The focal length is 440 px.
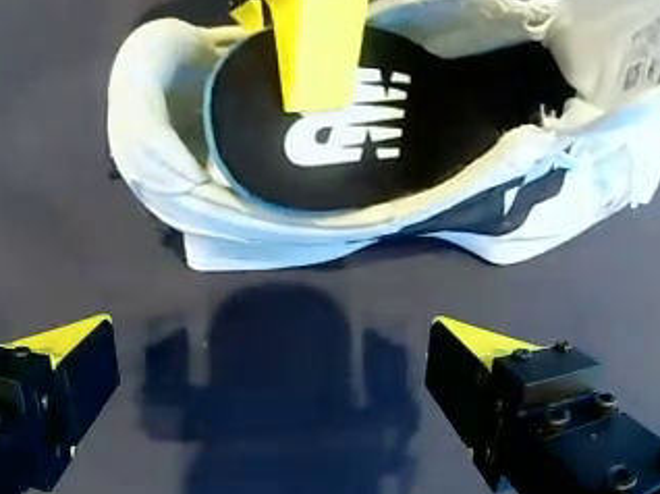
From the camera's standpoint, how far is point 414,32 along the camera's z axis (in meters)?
0.131

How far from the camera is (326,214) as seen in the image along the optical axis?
12.8cm

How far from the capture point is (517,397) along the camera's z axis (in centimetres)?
7.3

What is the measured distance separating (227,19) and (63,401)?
220 mm

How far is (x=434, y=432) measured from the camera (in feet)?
0.695

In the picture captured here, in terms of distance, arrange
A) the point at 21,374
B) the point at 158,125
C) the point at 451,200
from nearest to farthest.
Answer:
the point at 21,374
the point at 158,125
the point at 451,200

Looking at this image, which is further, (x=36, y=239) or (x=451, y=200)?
(x=36, y=239)

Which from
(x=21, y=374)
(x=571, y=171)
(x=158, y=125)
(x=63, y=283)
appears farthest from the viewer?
(x=63, y=283)

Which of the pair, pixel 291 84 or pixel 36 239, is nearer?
pixel 291 84

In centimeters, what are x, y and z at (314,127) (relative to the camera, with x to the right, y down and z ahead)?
(-0.4, -3.4, 12.1)

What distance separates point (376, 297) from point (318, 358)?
0.041 metres

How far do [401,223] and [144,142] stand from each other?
7.7cm

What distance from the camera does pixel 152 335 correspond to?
0.665 ft

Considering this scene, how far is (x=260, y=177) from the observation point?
4.65 inches

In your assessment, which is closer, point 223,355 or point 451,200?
point 451,200

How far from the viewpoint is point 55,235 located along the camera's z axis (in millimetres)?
201

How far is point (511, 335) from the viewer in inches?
8.66

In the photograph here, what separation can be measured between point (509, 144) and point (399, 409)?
0.150m

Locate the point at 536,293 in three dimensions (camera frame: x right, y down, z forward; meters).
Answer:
(0.114, 0.030, 0.224)

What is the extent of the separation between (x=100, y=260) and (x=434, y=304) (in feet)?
0.562

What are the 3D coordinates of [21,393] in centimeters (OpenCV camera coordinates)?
(-5.3, 3.0, 6.2)

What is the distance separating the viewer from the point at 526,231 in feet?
0.607
